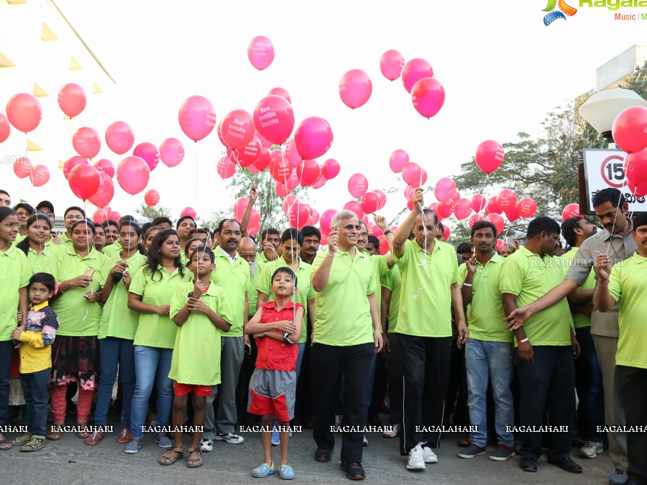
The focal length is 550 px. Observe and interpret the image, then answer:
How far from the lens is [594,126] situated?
668 cm

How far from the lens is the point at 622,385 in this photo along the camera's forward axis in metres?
4.12

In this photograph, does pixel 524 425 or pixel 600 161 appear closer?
pixel 524 425

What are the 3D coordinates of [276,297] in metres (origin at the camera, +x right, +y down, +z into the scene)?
(-0.37, 0.44, 4.40)

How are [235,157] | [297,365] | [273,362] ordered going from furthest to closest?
[235,157] > [297,365] > [273,362]

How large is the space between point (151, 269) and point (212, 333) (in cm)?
85

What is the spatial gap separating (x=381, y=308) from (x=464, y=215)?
554 cm

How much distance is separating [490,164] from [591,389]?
351 cm

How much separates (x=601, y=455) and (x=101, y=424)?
4.45 m

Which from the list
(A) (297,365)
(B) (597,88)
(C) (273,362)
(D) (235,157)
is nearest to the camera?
(C) (273,362)

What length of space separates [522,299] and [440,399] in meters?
1.10

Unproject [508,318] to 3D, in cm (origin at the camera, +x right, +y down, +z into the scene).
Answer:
(154, 63, 462)

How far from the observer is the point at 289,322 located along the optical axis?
14.0 ft

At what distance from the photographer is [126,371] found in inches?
190

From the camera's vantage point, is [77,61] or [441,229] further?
[77,61]

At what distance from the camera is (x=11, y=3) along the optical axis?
18596mm

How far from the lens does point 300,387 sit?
5.63 metres

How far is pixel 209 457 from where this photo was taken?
4.48 meters

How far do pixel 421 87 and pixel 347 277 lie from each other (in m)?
2.54

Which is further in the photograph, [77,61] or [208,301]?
[77,61]

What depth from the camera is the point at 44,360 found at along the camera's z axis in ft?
14.9

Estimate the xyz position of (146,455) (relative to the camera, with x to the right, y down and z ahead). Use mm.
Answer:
(-1438, 1723, 4409)

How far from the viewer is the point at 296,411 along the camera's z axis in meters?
5.66
